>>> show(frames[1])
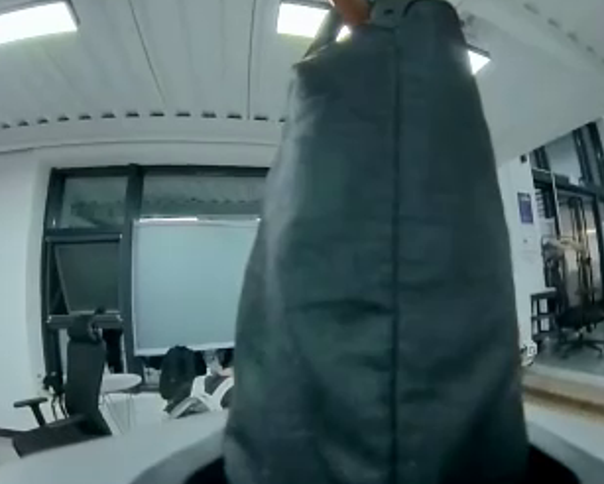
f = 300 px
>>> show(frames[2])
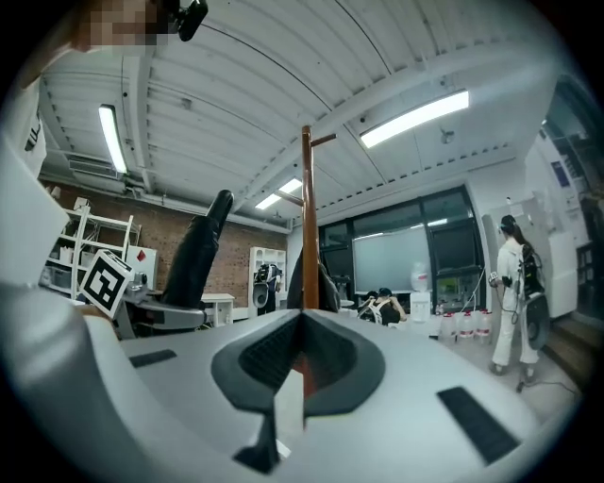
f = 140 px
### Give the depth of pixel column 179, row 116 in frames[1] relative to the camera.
2.53 meters

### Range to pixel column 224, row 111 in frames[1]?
2.50 meters

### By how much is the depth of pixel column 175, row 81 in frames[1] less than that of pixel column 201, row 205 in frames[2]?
0.71 meters

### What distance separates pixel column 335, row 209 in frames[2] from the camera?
3.13 meters

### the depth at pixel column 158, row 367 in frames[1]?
2.68 meters

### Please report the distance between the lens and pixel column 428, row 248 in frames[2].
2.05 meters

